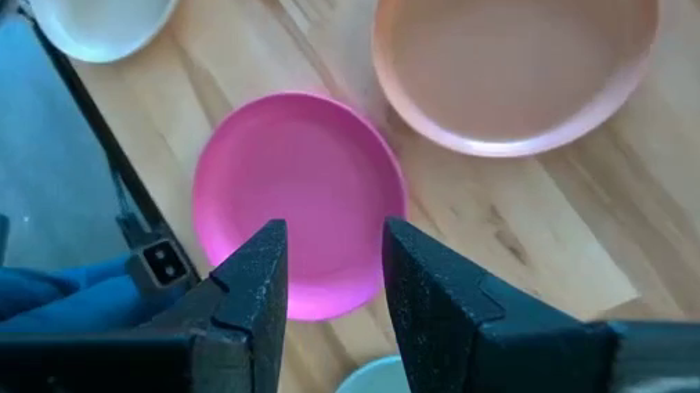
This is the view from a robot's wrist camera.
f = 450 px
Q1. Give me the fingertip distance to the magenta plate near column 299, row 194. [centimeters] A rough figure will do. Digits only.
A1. 29

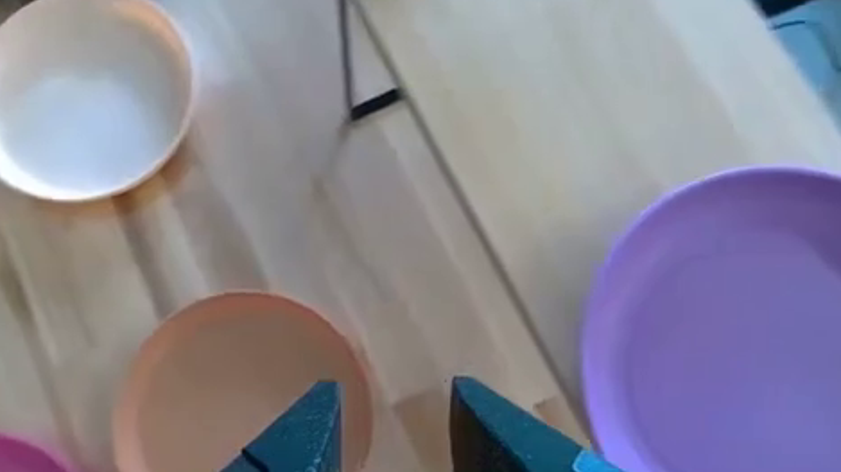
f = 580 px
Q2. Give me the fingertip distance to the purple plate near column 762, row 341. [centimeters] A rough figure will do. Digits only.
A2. 26

